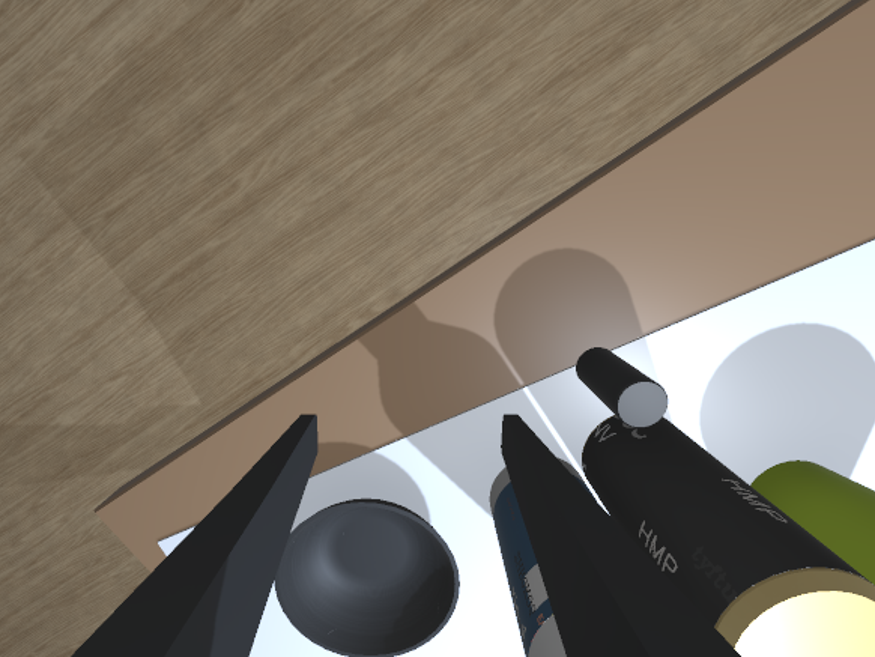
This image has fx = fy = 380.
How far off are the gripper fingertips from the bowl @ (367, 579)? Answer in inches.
7.9 inches
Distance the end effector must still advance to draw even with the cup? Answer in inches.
1.7 inches
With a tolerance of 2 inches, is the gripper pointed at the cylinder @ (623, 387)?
No
